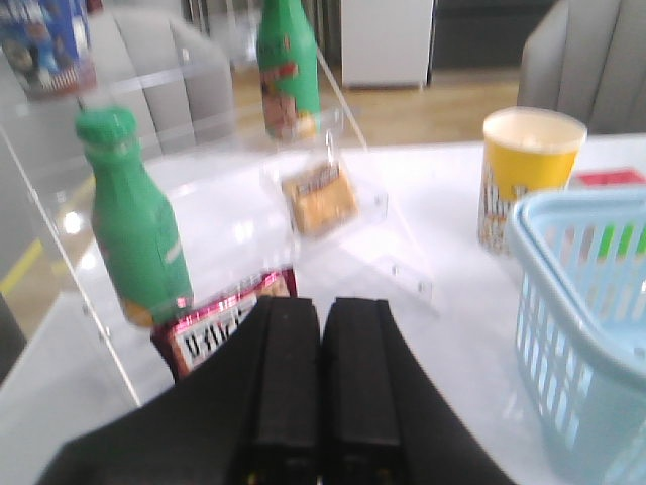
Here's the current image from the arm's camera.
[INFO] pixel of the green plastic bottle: (x=137, y=217)
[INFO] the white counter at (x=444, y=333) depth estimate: 0.578m.
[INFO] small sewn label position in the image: No small sewn label in this image.
